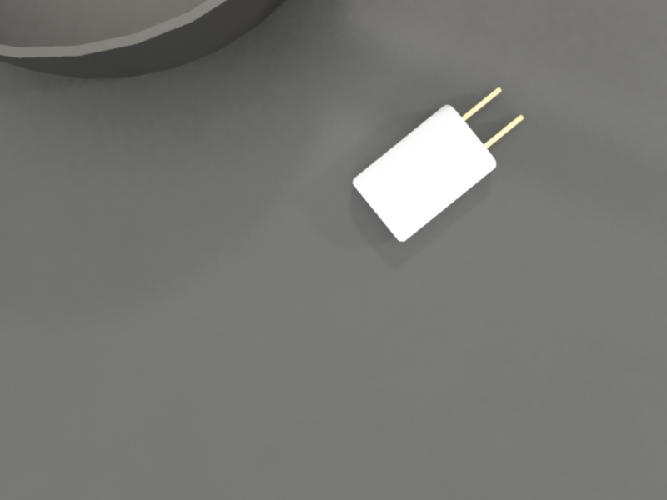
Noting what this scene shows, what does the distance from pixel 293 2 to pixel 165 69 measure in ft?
0.174

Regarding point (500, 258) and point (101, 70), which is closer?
point (101, 70)

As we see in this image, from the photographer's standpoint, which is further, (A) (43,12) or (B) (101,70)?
(A) (43,12)

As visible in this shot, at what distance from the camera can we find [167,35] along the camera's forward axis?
457 mm

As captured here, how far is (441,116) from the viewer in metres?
0.546

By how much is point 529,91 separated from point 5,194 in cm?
19.6

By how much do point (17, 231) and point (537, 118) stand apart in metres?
0.195

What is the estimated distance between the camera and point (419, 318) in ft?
1.856

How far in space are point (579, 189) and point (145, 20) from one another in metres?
0.170

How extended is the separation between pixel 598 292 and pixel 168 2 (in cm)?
19.0

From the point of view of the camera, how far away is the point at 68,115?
0.564 meters

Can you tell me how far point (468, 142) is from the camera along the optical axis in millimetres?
545

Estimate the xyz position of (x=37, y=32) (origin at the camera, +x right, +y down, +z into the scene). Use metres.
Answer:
(-0.108, -0.079, 0.559)

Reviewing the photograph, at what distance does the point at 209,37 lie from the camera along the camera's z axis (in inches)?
19.99

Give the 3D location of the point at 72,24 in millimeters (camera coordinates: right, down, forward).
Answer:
(-95, -82, 558)

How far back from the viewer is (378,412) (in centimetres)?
56.7

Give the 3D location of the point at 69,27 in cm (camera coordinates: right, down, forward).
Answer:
(-9.6, -8.1, 55.8)

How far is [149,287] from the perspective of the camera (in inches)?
22.26

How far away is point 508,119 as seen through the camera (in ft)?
1.849

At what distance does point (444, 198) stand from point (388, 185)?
0.067 feet
